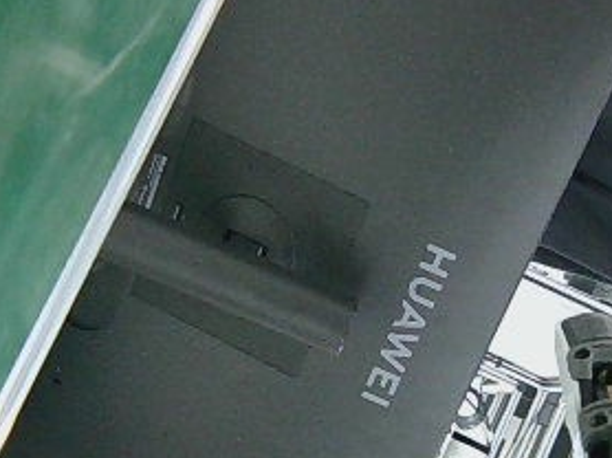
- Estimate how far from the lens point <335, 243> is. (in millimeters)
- Approx. 604 mm
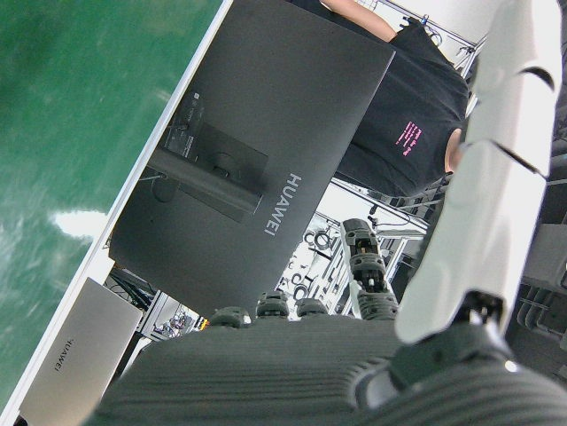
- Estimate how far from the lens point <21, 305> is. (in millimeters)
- Approx. 218 mm
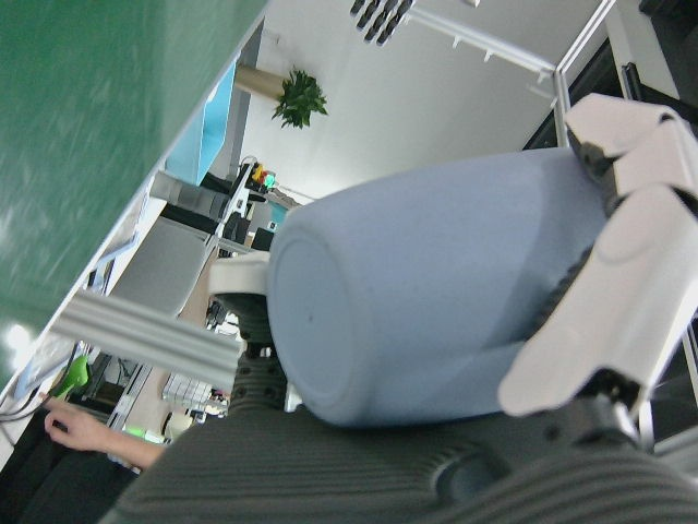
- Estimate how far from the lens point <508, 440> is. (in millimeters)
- Approx. 90 mm
